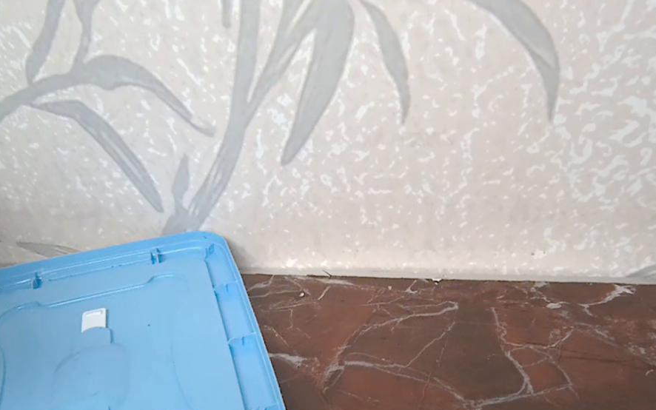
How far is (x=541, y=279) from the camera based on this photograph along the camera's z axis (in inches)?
17.75

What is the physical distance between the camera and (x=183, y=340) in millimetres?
387

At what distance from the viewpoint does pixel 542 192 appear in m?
0.466

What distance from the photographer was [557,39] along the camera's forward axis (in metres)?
0.419

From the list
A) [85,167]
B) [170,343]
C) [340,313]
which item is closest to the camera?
[170,343]

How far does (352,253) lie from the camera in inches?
20.06

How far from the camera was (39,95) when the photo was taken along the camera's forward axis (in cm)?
48.5

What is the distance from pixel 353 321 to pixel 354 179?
13.4 cm

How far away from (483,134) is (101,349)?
36.0 cm

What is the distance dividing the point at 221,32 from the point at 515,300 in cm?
32.9

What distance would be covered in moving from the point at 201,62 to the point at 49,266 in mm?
228

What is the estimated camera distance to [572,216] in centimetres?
47.1

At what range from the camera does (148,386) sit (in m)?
0.346

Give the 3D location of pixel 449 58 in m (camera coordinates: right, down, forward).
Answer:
(0.102, -0.110, 0.434)

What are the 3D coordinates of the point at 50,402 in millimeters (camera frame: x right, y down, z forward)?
(-191, 129, 336)

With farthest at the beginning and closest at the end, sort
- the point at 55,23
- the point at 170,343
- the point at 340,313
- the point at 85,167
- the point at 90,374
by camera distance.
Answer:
the point at 85,167
the point at 55,23
the point at 340,313
the point at 170,343
the point at 90,374

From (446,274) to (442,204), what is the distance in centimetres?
6.4

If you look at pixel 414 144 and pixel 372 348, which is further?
pixel 414 144

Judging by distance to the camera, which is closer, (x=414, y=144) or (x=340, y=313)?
(x=340, y=313)

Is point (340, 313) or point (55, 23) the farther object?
point (55, 23)

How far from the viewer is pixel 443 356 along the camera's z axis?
0.367 metres

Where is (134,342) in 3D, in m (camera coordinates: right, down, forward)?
(-0.152, 0.103, 0.388)

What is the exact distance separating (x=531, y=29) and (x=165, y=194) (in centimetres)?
35.7
